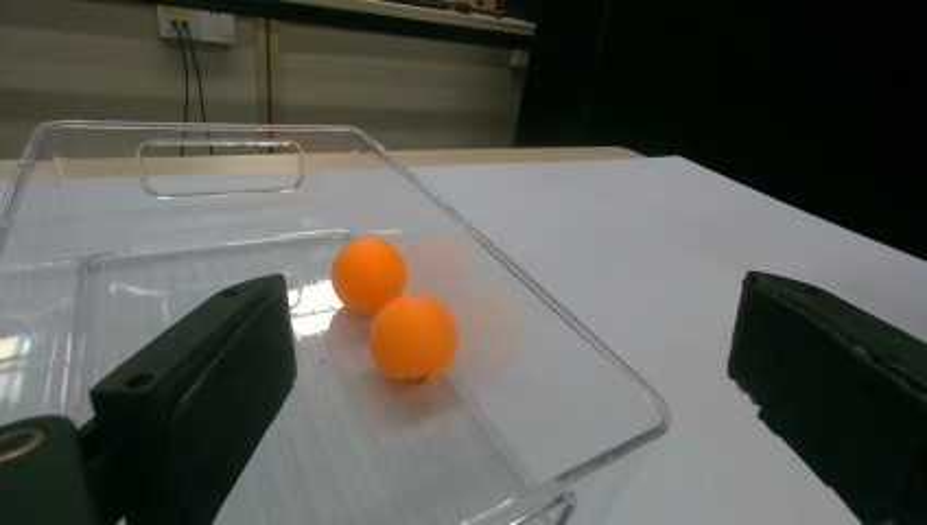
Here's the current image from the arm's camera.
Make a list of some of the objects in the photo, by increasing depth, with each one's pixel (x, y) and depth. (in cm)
- orange ball: [412, 337]; 20.5 cm
- orange ball: [368, 272]; 23.7 cm
- clear plastic tray: [112, 232]; 28.2 cm
- white power socket: [217, 27]; 120.6 cm

